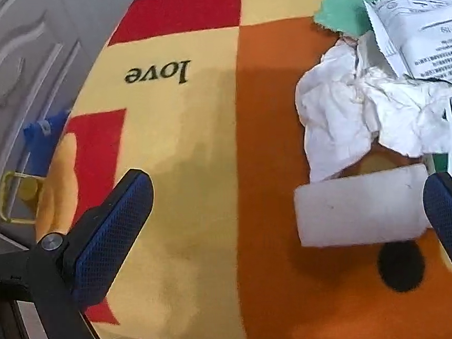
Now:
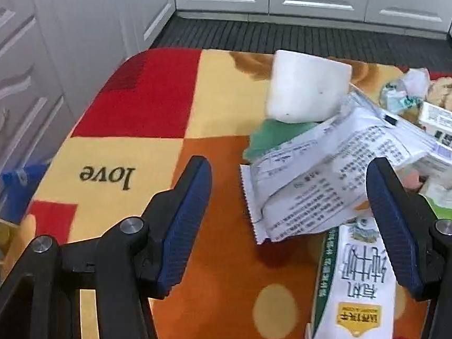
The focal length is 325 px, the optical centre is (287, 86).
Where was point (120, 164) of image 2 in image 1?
[172, 59]
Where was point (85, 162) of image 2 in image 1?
[129, 65]
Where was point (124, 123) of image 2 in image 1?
[168, 22]
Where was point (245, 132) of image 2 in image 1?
[306, 14]
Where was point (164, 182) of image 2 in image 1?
[227, 68]
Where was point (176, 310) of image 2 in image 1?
[268, 203]
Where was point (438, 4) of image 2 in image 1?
out of view
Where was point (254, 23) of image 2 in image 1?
out of view
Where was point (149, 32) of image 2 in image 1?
out of view
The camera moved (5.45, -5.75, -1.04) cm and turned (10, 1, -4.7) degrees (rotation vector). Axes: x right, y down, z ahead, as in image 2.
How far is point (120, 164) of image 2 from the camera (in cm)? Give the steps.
Same point in image 1: (172, 59)
Lens distortion: too large to triangulate
Estimated depth ≈ 26.3 cm
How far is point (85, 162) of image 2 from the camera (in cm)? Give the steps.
Same point in image 1: (129, 65)
Lens distortion: too large to triangulate
Estimated depth ≈ 25.8 cm
